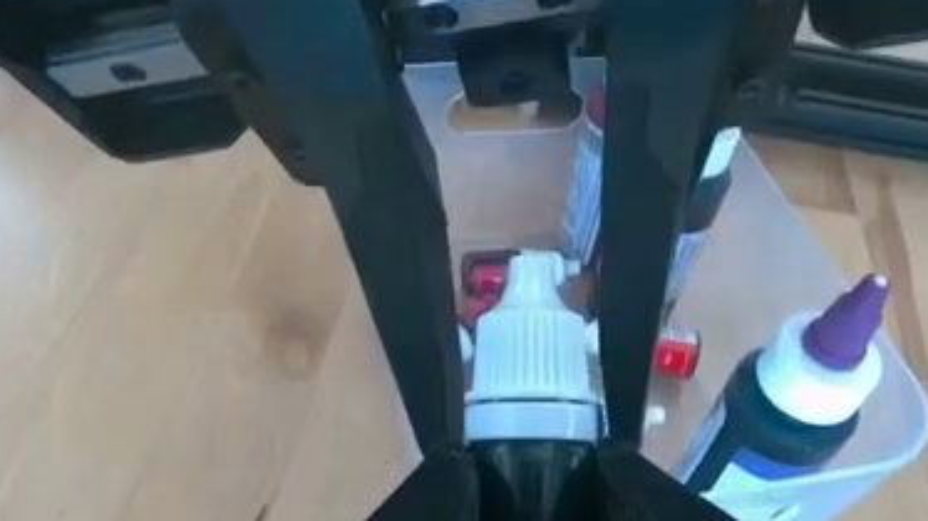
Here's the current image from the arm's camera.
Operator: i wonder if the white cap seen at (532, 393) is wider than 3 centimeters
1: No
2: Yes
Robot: 1
